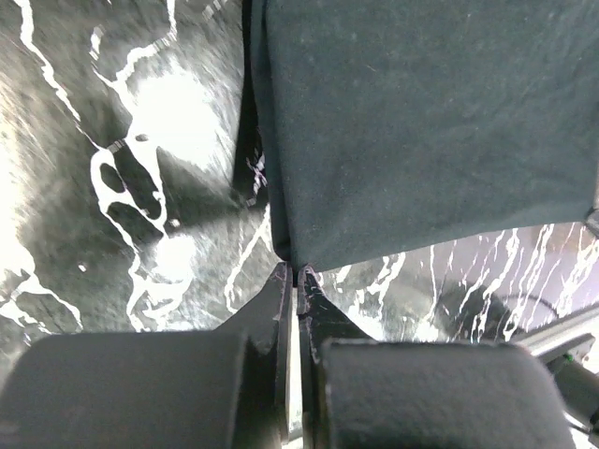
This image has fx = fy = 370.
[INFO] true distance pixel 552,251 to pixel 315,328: 14 in
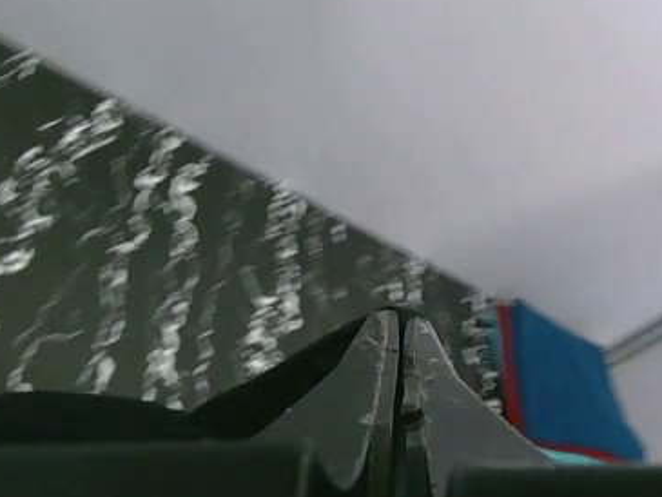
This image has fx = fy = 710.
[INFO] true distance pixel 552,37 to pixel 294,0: 11 in
